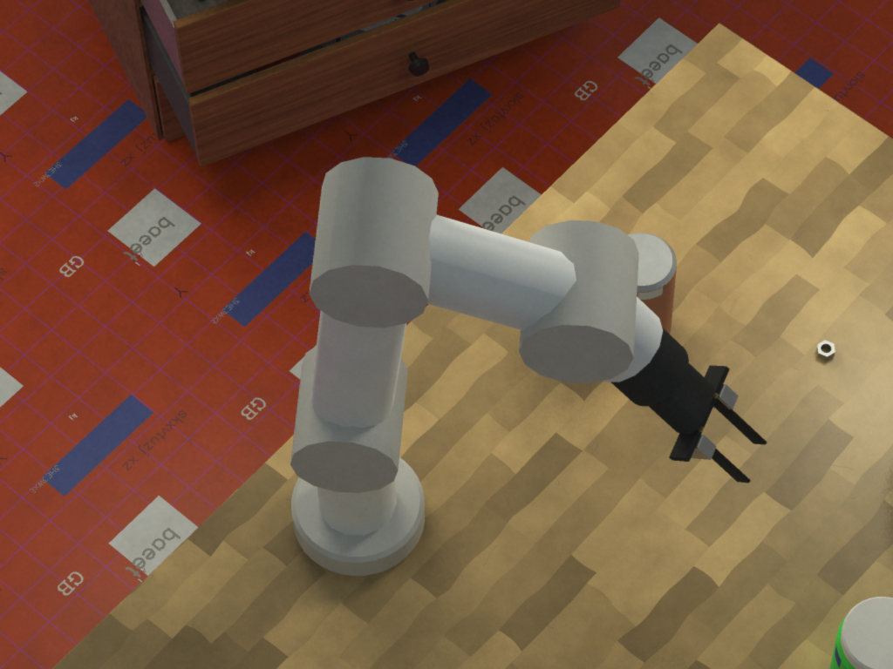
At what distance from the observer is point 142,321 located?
3.955 m

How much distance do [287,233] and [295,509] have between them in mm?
1280

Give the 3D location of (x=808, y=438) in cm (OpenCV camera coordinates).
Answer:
(34.4, 9.9, 284.8)

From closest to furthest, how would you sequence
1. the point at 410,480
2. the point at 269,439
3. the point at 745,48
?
1. the point at 410,480
2. the point at 745,48
3. the point at 269,439

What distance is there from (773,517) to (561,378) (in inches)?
15.13

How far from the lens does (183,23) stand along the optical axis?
143.96 inches

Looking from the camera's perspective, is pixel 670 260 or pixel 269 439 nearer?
pixel 670 260

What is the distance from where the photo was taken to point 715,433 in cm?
285.2

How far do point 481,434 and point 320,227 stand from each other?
0.524m

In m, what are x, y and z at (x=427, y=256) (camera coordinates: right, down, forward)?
(-0.015, -0.062, 2.378)

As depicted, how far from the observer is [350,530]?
2.757 metres

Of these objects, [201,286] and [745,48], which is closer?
[745,48]

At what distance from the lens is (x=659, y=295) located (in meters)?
2.812

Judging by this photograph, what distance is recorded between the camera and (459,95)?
13.565ft

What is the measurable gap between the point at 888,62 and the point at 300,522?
65.39 inches

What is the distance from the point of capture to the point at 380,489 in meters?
2.707

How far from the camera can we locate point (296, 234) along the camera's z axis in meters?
4.021

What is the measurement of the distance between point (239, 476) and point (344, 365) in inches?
53.19

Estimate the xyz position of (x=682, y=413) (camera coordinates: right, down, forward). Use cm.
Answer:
(20.2, 6.8, 257.3)

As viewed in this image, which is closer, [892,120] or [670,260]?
[670,260]

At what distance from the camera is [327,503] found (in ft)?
8.960

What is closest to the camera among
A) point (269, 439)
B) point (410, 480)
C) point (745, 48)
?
point (410, 480)

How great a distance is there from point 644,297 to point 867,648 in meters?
0.401
